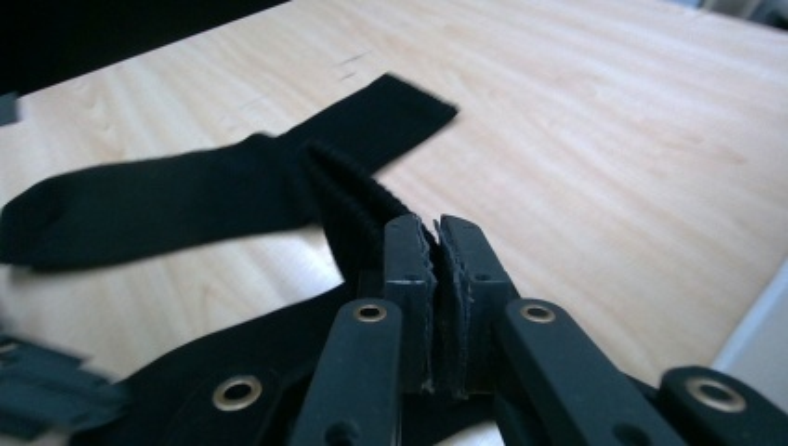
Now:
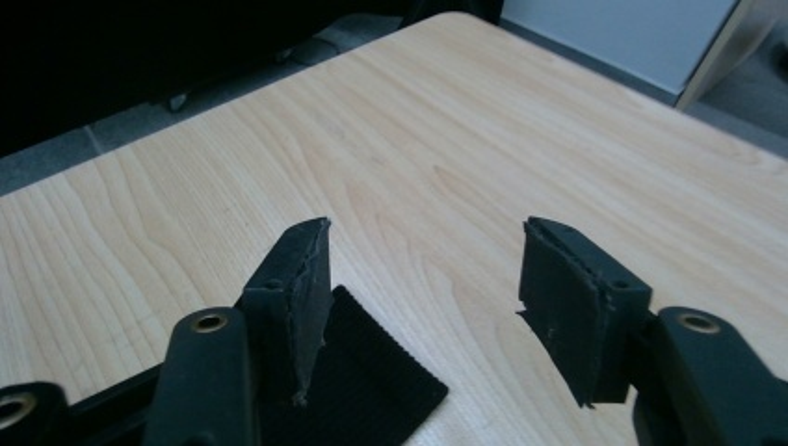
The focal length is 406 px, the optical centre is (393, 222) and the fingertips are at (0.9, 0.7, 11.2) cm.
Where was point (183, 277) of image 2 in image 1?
[282, 84]
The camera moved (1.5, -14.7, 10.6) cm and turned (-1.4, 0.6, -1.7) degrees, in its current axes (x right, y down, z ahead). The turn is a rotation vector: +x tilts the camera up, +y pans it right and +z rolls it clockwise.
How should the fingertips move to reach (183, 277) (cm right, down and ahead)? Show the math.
Same point in image 1: (282, 84)
Lens distortion: small
With the camera's turn undone = (282, 84) rotated by (1.4, -0.6, 1.7) degrees = (281, 69)
Shift in y = 69 - 277 = -208 px
Pixels from centre = 69 - 222 = -153 px
Depth = (focal length · move down - pixels from centre · move ahead) / shift = (406 · (-14.7) - (-153) · 10.6) / (-208) = (-5968.2 - (-1621.8)) / (-208) = -4346.4 / (-208) = 20.9 cm
Right of the camera = (x - centre x) · depth / focal length = (183 - 393) · 20.9 / 406 = -10.8 cm
Down from the camera = (y - centre y) · depth / focal length = (277 - 222) · 20.9 / 406 = 2.8 cm
Offset = (right, down, depth) - fingertips = (-10.8, 2.8, 20.9) - (0.9, 0.7, 11.2) = (-11.7, 2.1, 9.7) cm
Between the fingers? no
